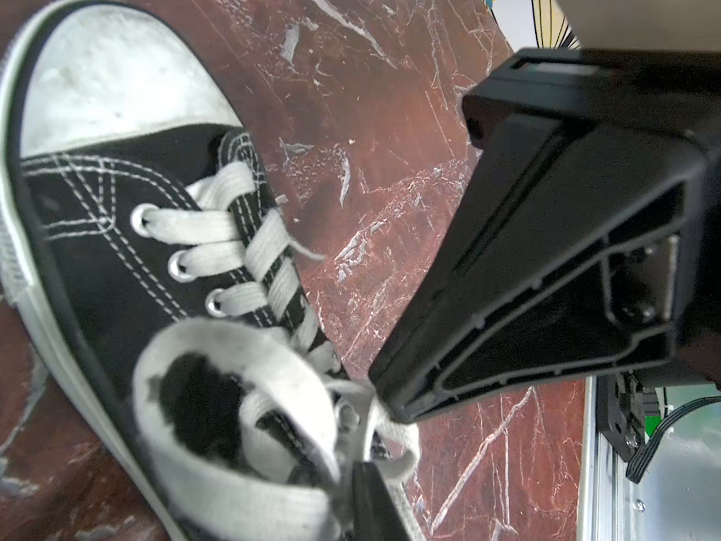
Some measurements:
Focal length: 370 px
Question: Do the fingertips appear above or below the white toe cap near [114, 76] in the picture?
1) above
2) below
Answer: 2

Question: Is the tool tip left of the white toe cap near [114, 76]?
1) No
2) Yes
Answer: 1

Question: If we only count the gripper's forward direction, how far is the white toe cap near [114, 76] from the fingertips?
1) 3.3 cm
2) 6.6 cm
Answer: 2

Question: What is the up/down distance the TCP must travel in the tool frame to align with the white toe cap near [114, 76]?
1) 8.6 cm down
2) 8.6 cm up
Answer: 2

